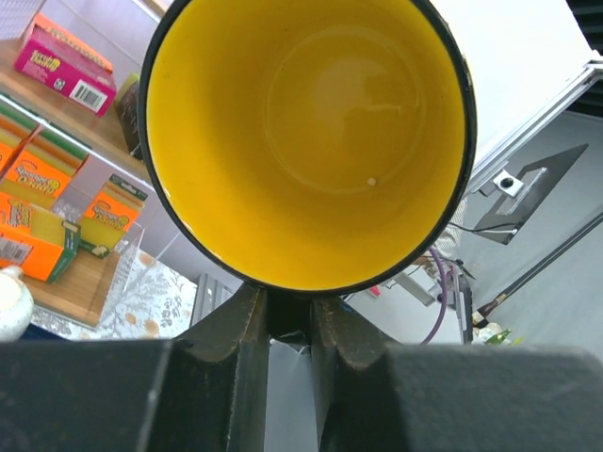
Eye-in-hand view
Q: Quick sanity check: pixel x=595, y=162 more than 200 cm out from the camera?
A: yes
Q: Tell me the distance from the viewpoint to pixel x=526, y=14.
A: ~69.9 cm
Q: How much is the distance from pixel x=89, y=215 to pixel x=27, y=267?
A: ~13.0 cm
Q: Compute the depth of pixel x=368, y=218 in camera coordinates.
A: ~12.8 cm
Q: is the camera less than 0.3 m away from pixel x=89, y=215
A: no
